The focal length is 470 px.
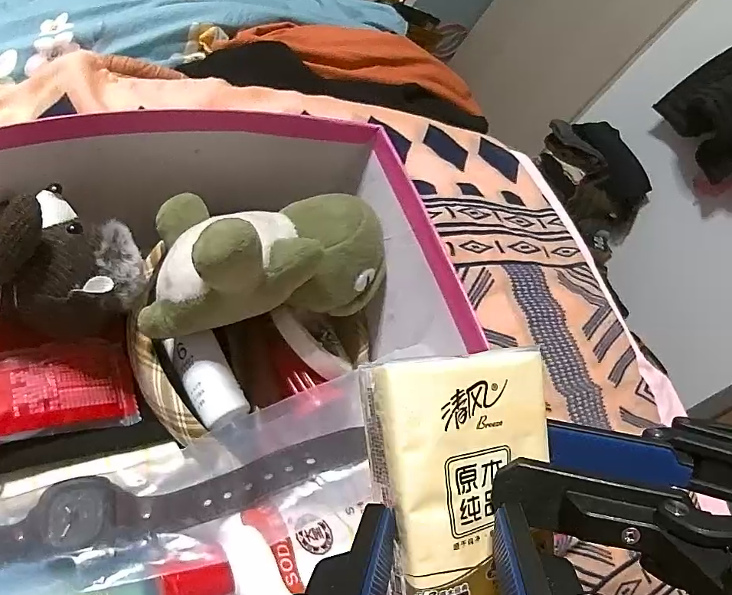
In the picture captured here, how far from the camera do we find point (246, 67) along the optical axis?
551 millimetres

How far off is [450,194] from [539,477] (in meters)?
0.388

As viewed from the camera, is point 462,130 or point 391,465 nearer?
point 391,465

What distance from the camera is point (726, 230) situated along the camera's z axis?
3.897 feet

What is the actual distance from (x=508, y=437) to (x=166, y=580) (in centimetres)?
13.8

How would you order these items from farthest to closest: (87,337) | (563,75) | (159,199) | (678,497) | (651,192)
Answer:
(563,75)
(651,192)
(159,199)
(87,337)
(678,497)

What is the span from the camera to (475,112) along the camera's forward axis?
758 millimetres

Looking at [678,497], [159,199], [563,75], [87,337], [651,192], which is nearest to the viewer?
[678,497]

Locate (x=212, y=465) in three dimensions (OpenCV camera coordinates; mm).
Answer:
(-71, 71, 195)

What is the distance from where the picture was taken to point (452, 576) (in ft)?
0.354

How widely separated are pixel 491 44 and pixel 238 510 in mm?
2441

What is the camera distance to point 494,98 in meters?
2.088

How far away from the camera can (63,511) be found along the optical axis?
0.156m

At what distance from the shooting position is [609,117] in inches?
61.62

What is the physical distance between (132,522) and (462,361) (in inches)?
5.89

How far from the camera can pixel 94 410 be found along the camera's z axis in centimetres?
20.0

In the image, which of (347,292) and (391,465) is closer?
(391,465)

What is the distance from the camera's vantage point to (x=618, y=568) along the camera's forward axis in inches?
11.16

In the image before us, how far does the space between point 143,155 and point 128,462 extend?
15.4 cm

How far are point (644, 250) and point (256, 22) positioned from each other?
1.425 meters

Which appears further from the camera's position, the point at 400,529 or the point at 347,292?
the point at 347,292

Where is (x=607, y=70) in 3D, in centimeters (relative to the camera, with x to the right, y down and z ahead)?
(88.4, -95.7, 155.1)

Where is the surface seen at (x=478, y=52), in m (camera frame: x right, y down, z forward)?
(0.509, -1.292, 2.162)
